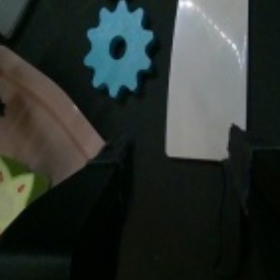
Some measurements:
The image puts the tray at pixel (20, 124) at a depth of 353 millimetres.
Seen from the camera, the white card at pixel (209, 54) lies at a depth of 288 millimetres.
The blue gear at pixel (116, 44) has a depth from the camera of 323 millimetres.
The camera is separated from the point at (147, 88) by 312 millimetres.
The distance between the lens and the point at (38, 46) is 367 millimetres.
